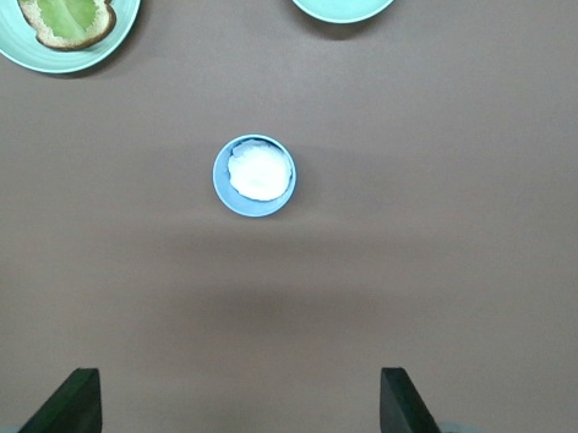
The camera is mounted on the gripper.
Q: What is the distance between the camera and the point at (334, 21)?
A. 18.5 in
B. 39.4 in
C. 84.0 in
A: A
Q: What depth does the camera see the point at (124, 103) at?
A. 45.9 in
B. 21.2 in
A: B
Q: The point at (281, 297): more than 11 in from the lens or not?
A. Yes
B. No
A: A
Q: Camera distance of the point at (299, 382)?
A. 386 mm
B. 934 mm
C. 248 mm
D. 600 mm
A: D
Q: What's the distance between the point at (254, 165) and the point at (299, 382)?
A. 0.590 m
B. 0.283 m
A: B
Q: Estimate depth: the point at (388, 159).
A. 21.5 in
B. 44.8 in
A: A
